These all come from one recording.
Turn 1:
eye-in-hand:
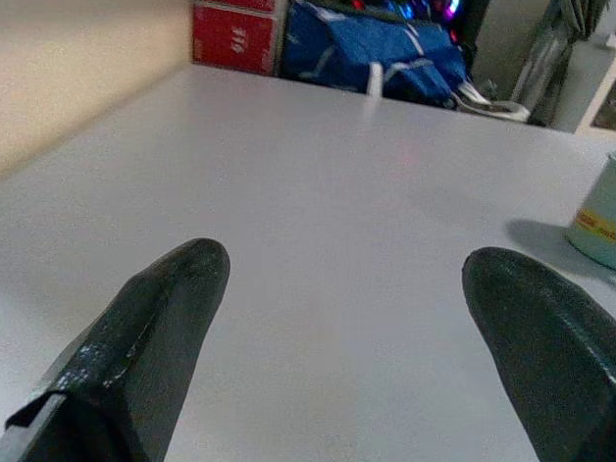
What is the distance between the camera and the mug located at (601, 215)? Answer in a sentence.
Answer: The estimated depth of the mug located at (601, 215) from the camera is 33.7 centimetres.
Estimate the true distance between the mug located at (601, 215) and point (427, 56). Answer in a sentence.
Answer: The real-world distance between the mug located at (601, 215) and point (427, 56) is approximately 59.0 centimetres.
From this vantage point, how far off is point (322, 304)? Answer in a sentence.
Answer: Point (322, 304) sits 22.7 centimetres from the camera.
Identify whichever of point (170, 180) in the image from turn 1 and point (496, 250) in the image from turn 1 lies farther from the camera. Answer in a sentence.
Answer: Of point (170, 180) in the image from turn 1 and point (496, 250) in the image from turn 1, the one sitting further away is point (170, 180) in the image from turn 1.
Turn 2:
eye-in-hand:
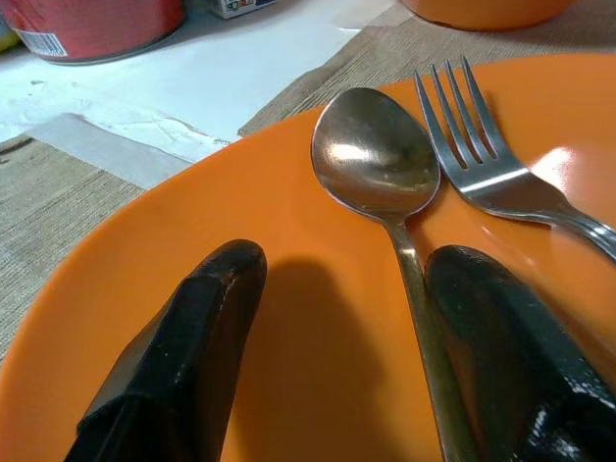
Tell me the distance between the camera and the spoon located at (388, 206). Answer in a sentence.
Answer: Looking through the camera, the spoon located at (388, 206) is about 12.0 centimetres away.
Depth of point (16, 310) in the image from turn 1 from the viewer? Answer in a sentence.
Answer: Relative to the camera, point (16, 310) in the image from turn 1 sits at a depth of 19.1 centimetres.
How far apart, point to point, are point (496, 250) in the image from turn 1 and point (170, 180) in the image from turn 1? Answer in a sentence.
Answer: The actual distance between point (496, 250) in the image from turn 1 and point (170, 180) in the image from turn 1 is close to 28.6 centimetres.
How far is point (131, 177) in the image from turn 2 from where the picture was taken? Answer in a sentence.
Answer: Looking through the camera, point (131, 177) in the image from turn 2 is about 15.4 centimetres away.
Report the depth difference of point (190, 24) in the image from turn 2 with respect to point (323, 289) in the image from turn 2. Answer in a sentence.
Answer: From the viewpoint, point (190, 24) in the image from turn 2 is farther than point (323, 289) in the image from turn 2 by approximately 15.3 centimetres.
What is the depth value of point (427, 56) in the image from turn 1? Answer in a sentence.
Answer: The estimated depth of point (427, 56) in the image from turn 1 from the camera is 81.3 centimetres.
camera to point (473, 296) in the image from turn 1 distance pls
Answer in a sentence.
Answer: The range from the camera to point (473, 296) in the image from turn 1 is 9.8 centimetres.
